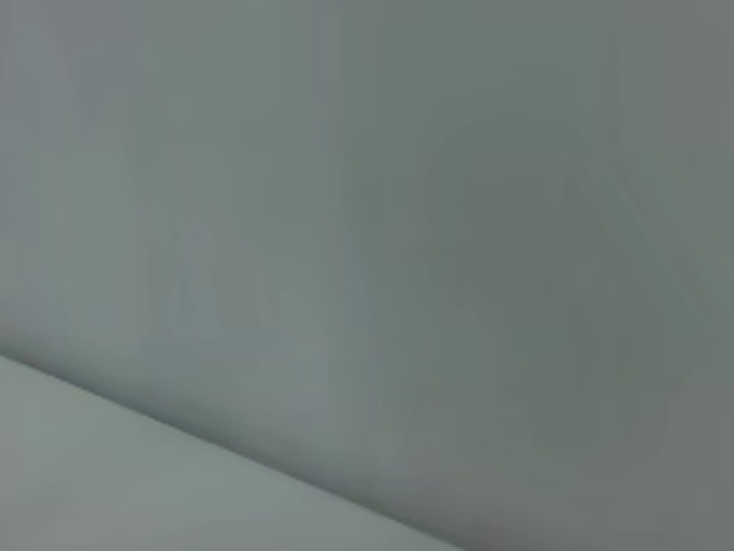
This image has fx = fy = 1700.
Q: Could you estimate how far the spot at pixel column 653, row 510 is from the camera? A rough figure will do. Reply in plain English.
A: From where the picture was taken, the spot at pixel column 653, row 510 is about 0.51 m away.
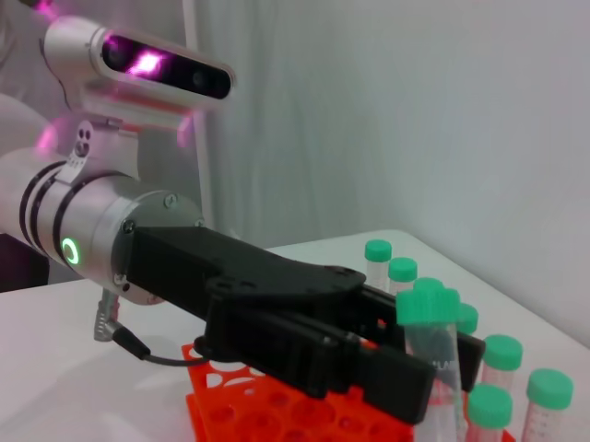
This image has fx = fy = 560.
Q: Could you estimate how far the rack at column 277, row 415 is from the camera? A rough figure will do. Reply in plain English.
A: From where the picture was taken, the rack at column 277, row 415 is about 0.40 m away.
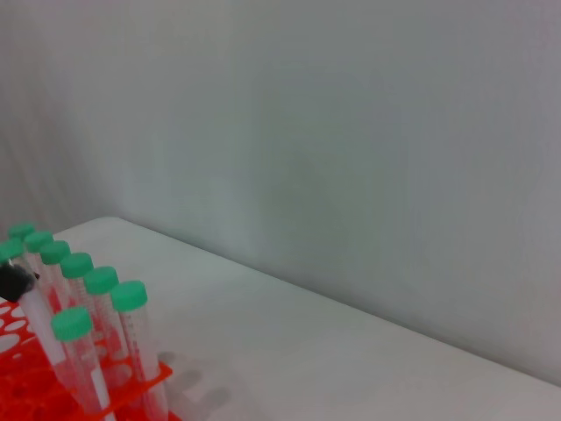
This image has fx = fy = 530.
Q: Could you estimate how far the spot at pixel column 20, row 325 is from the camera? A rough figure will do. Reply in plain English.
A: From where the picture was taken, the spot at pixel column 20, row 325 is about 0.45 m away.
